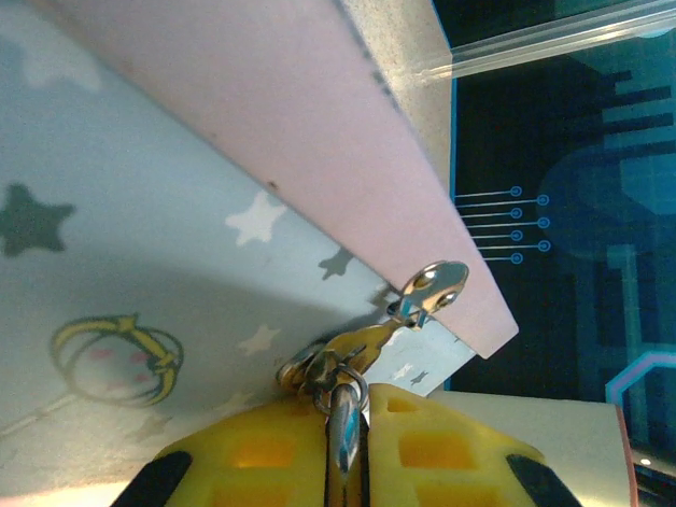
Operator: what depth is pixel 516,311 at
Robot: 63.0 centimetres
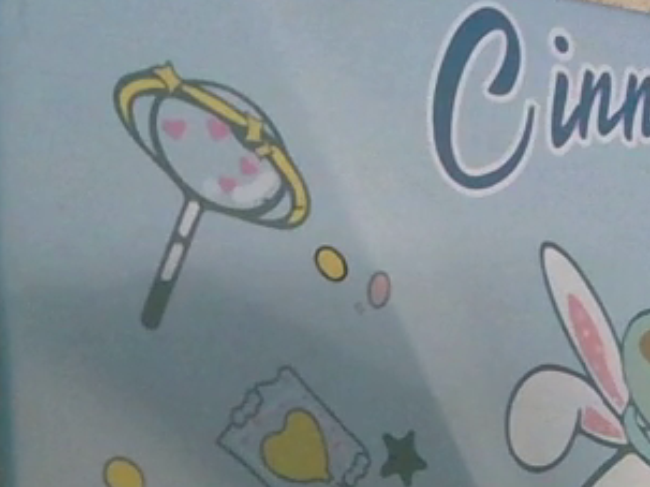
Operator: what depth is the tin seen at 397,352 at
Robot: 8.7 centimetres
